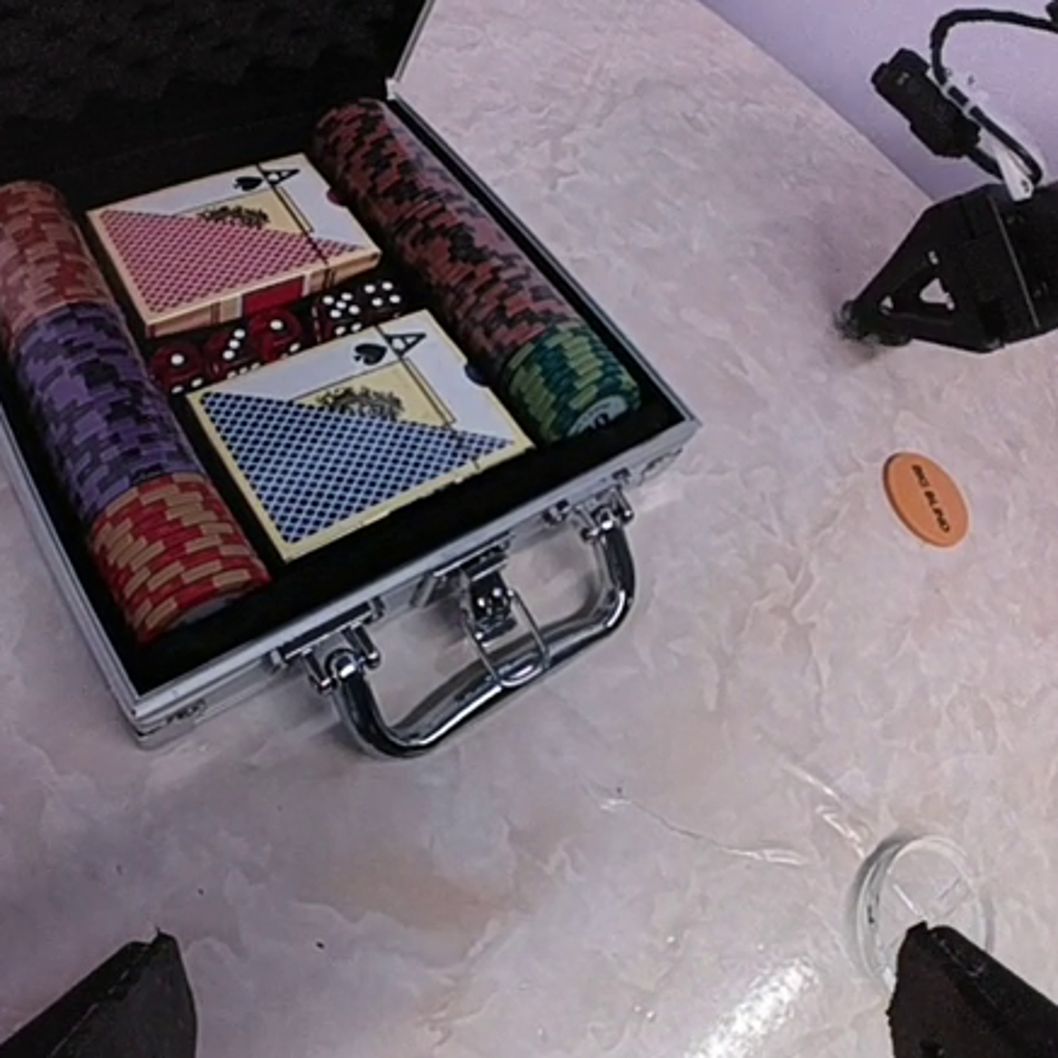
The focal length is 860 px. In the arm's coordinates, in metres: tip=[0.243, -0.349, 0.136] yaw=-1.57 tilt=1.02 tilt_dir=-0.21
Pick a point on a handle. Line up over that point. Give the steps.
Handle: at (507, 667)
Going straight down, the gripper lands at: (379, 1009)
Gap right in the picture ≈ 0.031 m
Gap up in the picture ≈ 0.097 m
Picture right, in the arm's axes = (cos(yaw), sin(yaw)) = (cos(-1.57), sin(-1.57)) = (0.001, -1.000)
Picture up, in the arm's axes = (-sin(yaw), cos(yaw)) = (1.000, 0.001)
Move = gap right × picture right + gap up × picture up = 0.031 × (0.001, -1.000) + 0.097 × (1.000, 0.001) = (0.097, -0.031) m
Target = tip + move = (0.243, -0.349) + (0.097, -0.031) = (0.340, -0.380) m
Length of the move = √(0.097² + (-0.031)²) = 0.102 m
Lined up before moving (within 0.02 m)? 0.102 ≥ 0.02, so no
